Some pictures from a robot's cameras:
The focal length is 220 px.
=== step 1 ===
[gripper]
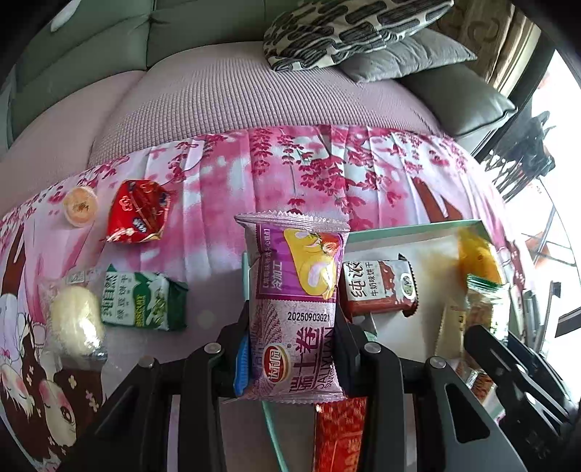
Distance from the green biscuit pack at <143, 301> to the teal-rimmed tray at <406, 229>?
about 0.223 m

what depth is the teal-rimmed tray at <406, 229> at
about 0.184 m

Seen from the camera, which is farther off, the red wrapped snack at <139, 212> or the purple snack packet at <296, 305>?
the red wrapped snack

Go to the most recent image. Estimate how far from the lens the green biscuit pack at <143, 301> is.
about 0.129 m

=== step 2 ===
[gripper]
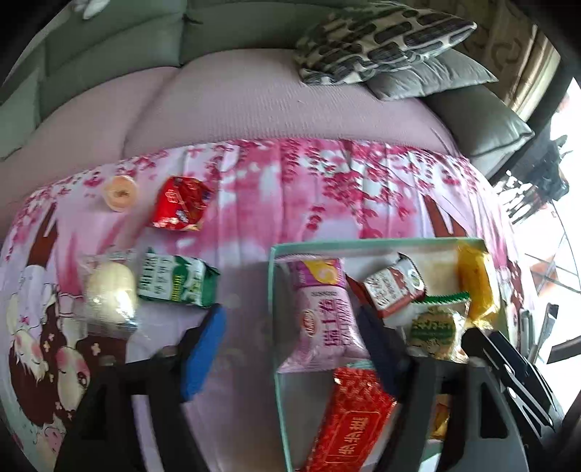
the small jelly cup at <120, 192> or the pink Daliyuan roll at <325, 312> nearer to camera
the pink Daliyuan roll

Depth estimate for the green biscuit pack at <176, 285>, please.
about 0.167 m

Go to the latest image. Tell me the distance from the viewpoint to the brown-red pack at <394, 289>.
about 0.185 m

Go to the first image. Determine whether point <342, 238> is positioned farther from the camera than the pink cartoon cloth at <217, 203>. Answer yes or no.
no

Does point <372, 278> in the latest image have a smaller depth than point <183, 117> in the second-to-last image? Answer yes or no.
yes

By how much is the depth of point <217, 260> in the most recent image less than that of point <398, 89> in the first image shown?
0.174 m

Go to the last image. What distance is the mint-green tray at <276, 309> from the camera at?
about 0.167 m

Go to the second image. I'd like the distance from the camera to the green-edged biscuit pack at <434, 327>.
about 0.162 m

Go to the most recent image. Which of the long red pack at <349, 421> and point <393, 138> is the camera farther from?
point <393, 138>

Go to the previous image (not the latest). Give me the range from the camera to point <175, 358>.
about 0.138 m

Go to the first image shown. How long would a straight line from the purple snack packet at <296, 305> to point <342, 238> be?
about 0.041 m

